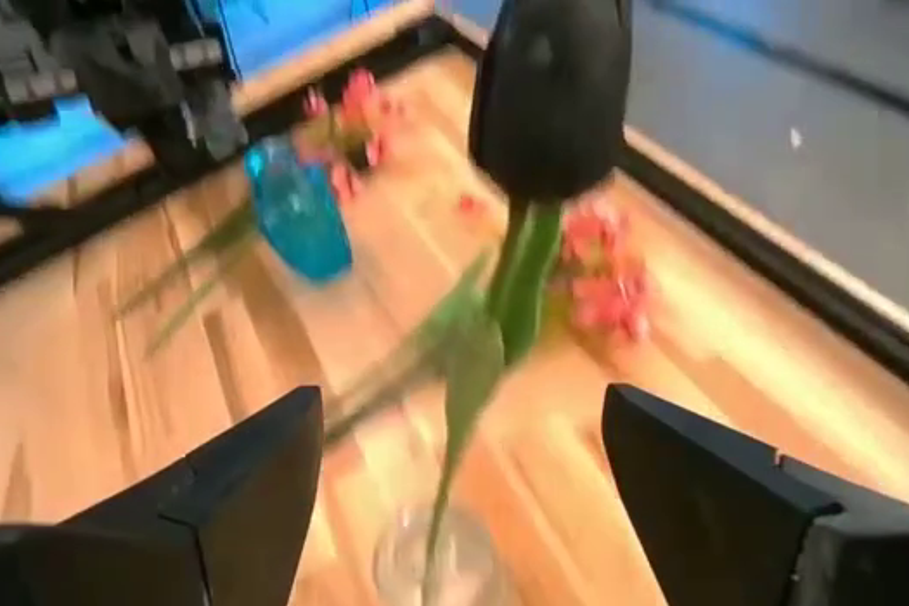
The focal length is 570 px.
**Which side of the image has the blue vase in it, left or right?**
left

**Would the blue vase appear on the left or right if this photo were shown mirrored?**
right

